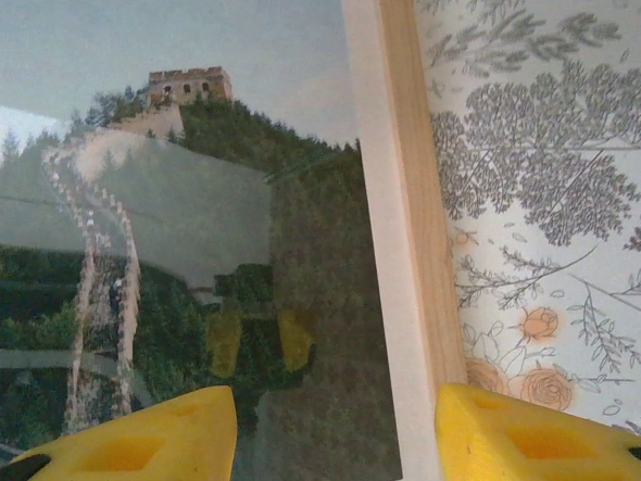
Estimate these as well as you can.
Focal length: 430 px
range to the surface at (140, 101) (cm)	27
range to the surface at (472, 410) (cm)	8
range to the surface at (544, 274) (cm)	25
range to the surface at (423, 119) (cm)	26
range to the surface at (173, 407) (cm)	8
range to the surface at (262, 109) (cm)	27
